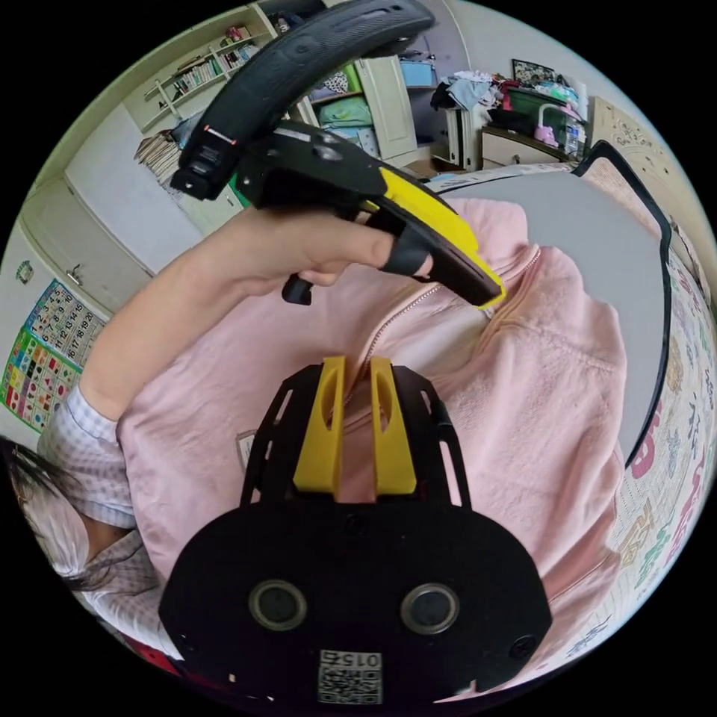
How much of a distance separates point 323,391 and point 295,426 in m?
0.022

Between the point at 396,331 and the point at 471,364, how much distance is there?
0.066 m

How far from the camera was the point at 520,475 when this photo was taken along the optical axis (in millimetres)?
112

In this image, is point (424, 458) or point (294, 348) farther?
point (294, 348)

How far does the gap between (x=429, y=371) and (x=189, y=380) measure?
0.944ft

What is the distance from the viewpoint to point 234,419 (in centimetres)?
18.9

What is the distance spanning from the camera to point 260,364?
0.692 ft

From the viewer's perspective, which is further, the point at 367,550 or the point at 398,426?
the point at 398,426

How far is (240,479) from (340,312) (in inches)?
7.52

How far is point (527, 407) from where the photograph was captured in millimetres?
124

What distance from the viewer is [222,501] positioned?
0.155m

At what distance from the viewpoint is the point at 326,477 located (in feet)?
0.201

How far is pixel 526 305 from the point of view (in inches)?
5.78

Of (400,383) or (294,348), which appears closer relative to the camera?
(400,383)

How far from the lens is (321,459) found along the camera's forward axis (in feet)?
0.219

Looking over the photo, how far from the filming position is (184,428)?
0.198 metres

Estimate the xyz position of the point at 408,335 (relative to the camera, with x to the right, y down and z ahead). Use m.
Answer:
(0.040, -0.023, 0.170)

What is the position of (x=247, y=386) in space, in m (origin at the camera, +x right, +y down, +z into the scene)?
(-0.118, 0.024, 0.203)

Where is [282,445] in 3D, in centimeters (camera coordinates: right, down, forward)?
(-2.8, 3.0, 7.0)

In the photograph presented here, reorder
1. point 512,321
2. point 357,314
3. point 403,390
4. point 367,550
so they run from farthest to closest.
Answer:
point 357,314
point 512,321
point 403,390
point 367,550

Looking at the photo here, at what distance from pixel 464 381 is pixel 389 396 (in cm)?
7.6

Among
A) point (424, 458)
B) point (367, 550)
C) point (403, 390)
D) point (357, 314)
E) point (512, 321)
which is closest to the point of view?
point (367, 550)

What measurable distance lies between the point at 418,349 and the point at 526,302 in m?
0.112
